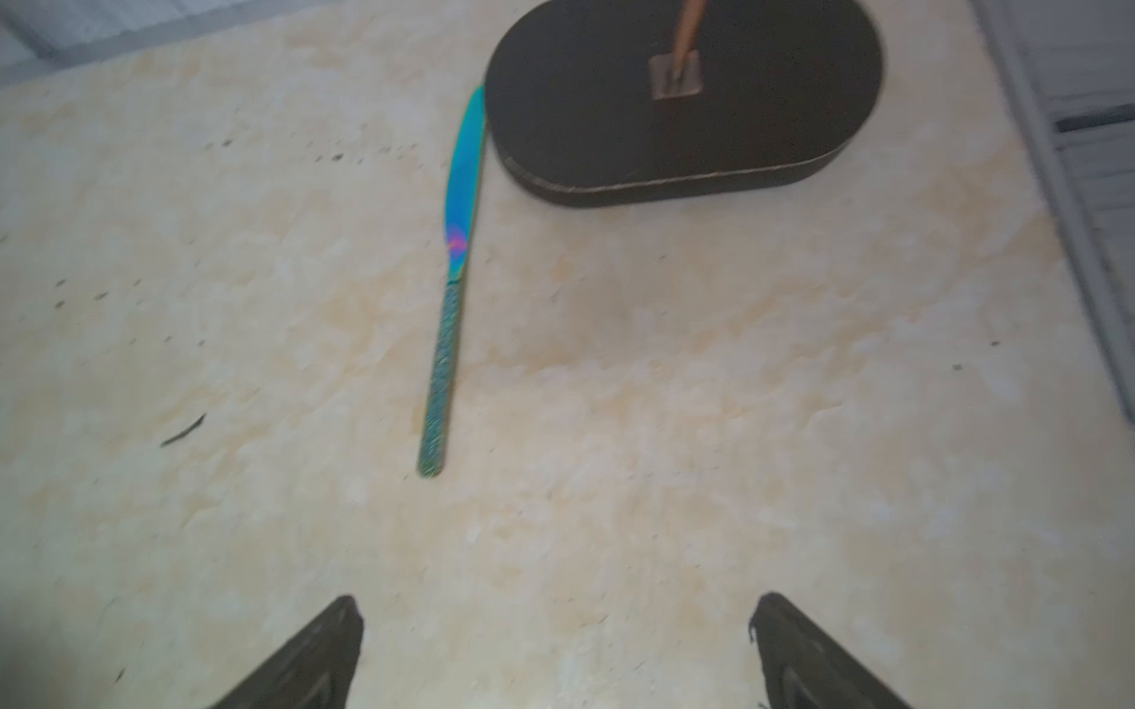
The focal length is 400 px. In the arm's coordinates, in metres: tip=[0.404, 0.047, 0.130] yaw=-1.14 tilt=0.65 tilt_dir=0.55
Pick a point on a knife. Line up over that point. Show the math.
Knife: at (467, 153)
Going straight down, the gripper lands at: (581, 524)
Offset right in the picture ~ -0.068 m
Offset up in the picture ~ 0.200 m
Picture right, in the arm's axes = (cos(yaw), sin(yaw)) = (cos(-1.14), sin(-1.14)) = (0.418, -0.909)
Picture up, in the arm's axes = (-sin(yaw), cos(yaw)) = (0.909, 0.418)
Move = offset right * picture right + offset up * picture up = -0.068 * (0.418, -0.909) + 0.200 * (0.909, 0.418) = (0.153, 0.145) m
Goal = tip + move = (0.404, 0.047) + (0.153, 0.145) = (0.557, 0.192) m
Length of the move = sqrt(0.153**2 + 0.145**2) = 0.211 m
Lined up already (within 0.02 m)? 0.211 >= 0.02, so no
